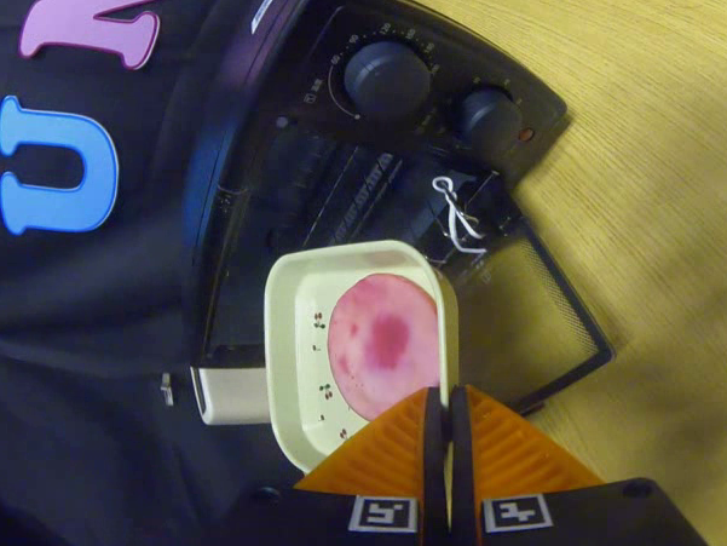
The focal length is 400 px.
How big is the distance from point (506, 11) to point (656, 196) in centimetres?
23.3

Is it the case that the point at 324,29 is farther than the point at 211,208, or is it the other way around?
the point at 211,208

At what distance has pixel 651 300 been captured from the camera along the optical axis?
0.572ft

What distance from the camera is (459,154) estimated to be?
0.679 ft

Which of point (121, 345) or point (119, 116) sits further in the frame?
point (121, 345)

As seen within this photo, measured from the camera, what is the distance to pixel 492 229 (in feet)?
0.739

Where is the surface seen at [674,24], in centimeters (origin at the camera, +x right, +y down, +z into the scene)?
(18.1, -17.2, 13.7)

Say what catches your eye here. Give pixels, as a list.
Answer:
- black cloth wall [58, 351]

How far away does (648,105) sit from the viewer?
168 millimetres

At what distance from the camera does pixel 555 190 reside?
23.2 centimetres

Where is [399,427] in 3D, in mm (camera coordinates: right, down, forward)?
(9, 58, 120)

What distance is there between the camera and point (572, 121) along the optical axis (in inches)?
8.52

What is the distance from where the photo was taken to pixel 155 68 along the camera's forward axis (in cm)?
53.9

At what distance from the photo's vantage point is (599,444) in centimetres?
19.4

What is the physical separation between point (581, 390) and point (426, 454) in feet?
0.526

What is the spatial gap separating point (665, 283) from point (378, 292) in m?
0.153

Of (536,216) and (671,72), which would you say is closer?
(671,72)

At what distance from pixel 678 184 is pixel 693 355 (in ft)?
0.356
